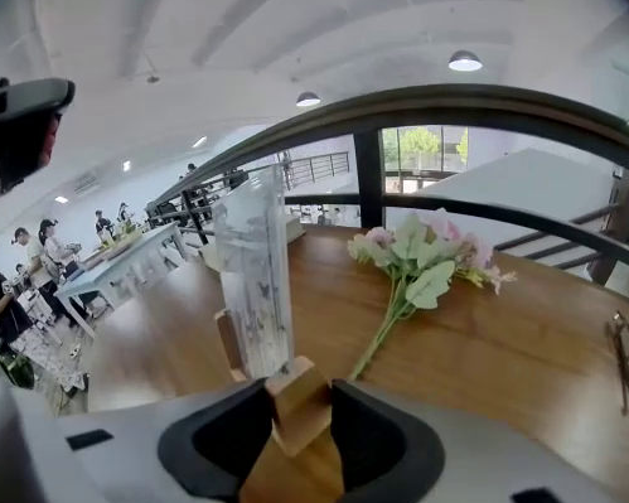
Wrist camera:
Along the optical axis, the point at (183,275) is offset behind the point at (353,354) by 256 mm.
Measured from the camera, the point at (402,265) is 218 mm away.
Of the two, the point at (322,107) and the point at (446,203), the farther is the point at (322,107).
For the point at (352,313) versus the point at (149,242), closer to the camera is the point at (352,313).
